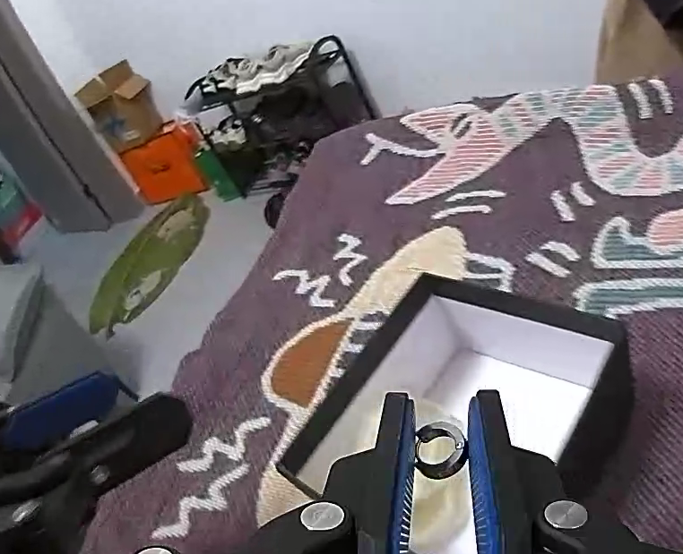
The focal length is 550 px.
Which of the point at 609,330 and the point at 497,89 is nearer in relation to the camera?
the point at 609,330

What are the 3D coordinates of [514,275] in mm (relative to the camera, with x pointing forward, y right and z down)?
(314, 102, -1)

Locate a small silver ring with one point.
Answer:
[440,448]

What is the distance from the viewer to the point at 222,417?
1.105 ft

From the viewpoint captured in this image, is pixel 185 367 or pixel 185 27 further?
pixel 185 27

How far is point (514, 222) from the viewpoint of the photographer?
34.9 centimetres

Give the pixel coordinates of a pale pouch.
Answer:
[429,514]

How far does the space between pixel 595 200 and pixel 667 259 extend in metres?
0.074

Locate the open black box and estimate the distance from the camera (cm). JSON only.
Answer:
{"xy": [594, 397], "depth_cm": 17.8}

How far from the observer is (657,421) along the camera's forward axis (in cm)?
21.2

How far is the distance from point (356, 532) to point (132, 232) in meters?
2.783

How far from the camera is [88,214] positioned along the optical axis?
2.843 metres

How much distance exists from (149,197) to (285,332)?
2.545 m

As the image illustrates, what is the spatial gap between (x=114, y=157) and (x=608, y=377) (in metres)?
2.759

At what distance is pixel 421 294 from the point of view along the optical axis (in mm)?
263

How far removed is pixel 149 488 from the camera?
314mm

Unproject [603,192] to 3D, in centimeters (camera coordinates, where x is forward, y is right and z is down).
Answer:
(33.0, 17.0, -5.6)

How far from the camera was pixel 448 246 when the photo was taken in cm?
36.1

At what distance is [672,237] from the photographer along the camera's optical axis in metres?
0.277

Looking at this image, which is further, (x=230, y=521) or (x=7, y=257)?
(x=7, y=257)
